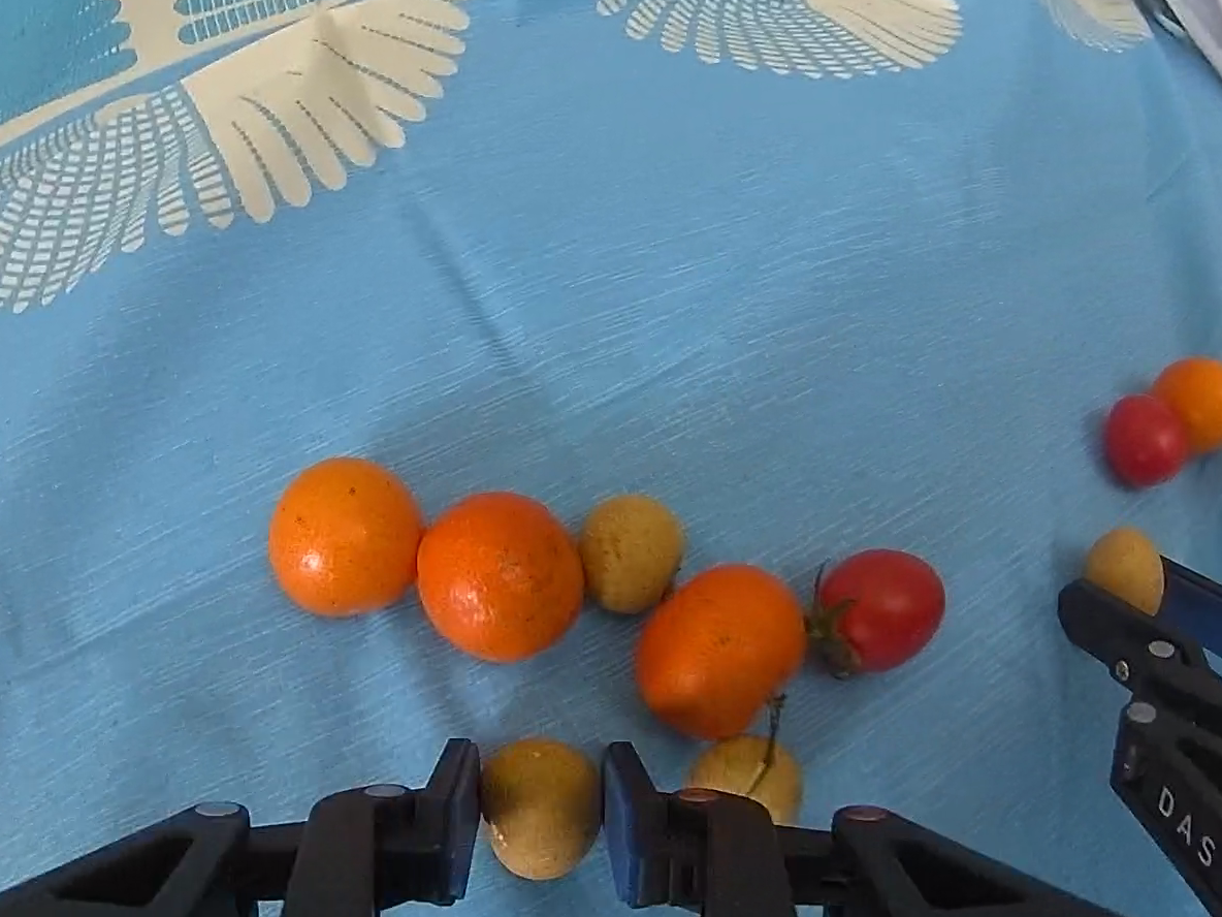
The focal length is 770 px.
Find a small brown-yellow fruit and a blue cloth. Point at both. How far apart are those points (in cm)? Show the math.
Small brown-yellow fruit: pixel (540, 789), depth ≈ 13.2 cm
Blue cloth: pixel (780, 234), depth ≈ 22.0 cm
Difference in the image plane ≈ 16.4 cm
Depth difference = 22.0 - 13.2 = 8.8 cm
Total distance = sqrt(difference in the image plane^2 + depth difference^2) = sqrt(16.4^2 + 8.8^2) = 18.6 cm
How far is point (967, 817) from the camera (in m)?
0.15
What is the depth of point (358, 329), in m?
0.20
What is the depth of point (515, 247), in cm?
21.5
